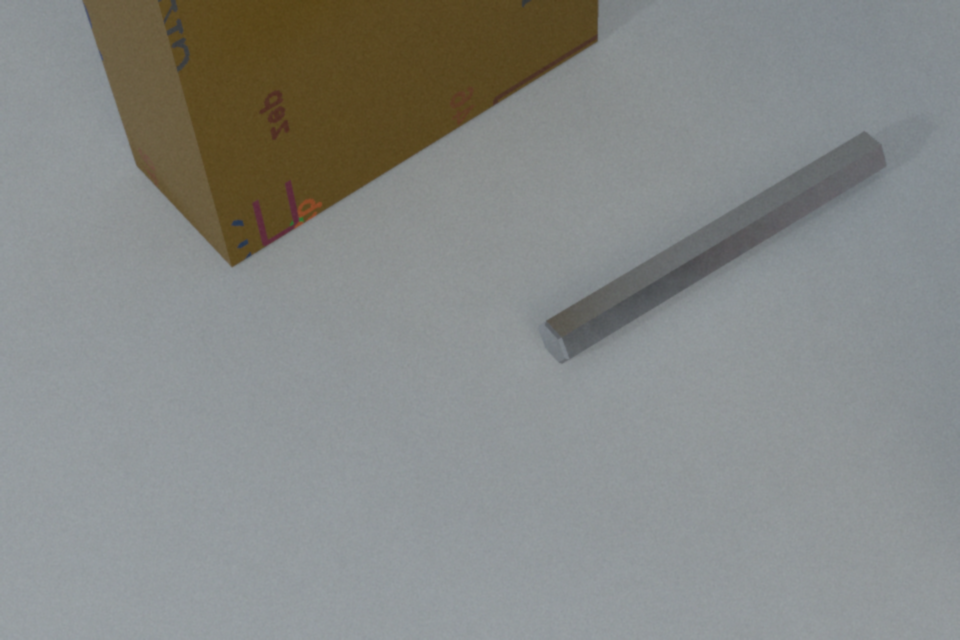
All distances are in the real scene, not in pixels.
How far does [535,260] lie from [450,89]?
0.133 ft

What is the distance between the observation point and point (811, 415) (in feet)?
0.93

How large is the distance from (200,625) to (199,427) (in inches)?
1.57

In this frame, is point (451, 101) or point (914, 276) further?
point (451, 101)

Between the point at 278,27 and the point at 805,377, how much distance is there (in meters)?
0.11

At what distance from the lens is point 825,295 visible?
299 mm

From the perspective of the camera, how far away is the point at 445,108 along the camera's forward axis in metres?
0.32

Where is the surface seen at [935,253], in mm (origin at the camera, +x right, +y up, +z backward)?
(88, 13, -303)

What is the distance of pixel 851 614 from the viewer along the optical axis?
0.26 metres

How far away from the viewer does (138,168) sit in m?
0.33

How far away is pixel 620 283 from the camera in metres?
0.29

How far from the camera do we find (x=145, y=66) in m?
0.28

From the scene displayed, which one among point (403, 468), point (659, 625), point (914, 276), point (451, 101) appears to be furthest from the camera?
point (451, 101)

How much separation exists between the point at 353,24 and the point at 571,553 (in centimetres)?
10.3

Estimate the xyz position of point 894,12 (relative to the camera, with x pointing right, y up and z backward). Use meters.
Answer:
(0.090, 0.067, -0.344)

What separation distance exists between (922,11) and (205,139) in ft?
0.53

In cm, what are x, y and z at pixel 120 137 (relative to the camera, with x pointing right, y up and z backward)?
(-7.6, 3.9, -33.3)

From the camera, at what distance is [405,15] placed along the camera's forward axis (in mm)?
296

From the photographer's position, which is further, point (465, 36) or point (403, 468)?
point (465, 36)

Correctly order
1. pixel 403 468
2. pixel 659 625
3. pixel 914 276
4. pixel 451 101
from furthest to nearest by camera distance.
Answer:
1. pixel 451 101
2. pixel 914 276
3. pixel 403 468
4. pixel 659 625

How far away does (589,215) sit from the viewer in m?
0.31

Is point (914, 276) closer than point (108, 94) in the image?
Yes

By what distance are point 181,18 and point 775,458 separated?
4.99 inches
